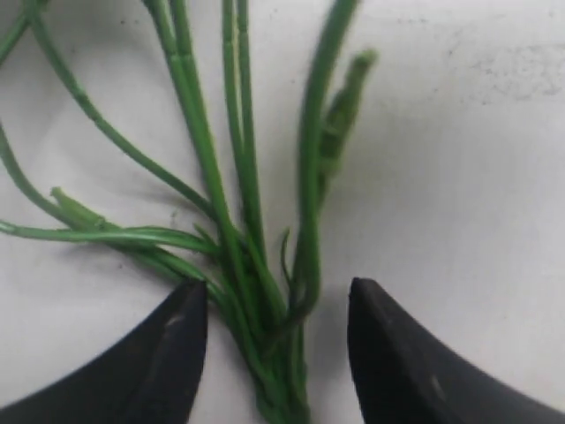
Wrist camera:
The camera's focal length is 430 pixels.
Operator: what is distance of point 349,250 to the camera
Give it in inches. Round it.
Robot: About 5 in.
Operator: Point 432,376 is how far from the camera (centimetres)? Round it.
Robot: Around 7 cm.
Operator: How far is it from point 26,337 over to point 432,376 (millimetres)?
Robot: Just about 123 mm.
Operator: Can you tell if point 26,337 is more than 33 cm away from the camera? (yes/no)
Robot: no
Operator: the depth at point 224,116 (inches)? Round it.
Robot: Around 5 in.
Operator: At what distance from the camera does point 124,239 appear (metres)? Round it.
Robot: Close to 0.13 m.
